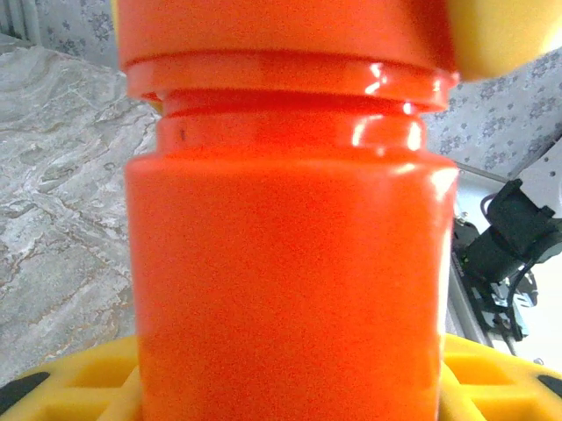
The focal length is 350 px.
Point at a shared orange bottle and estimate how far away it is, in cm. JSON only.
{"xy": [291, 197], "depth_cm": 4.6}
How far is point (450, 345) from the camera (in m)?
0.075
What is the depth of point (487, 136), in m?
0.702
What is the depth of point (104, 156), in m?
0.415
